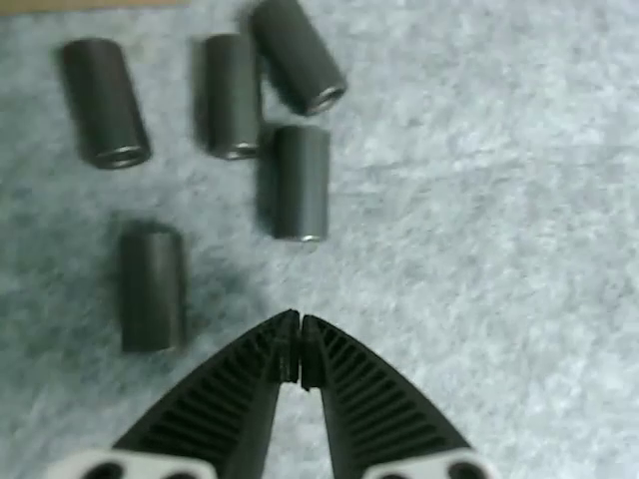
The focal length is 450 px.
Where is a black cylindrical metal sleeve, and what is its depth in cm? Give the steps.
Pixel: (94, 65)
Opposite edges: (74, 112), (133, 94)
Size in the image = √((133 - 74)² + (112 - 94)²) = 62 px
True size ≈ 1.7 cm
Depth = focal length × true size / size in the image = 450 × 1.7 / 62 = 12.3 cm
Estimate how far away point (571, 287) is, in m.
0.158
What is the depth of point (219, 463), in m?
0.076
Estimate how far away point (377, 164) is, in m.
0.151
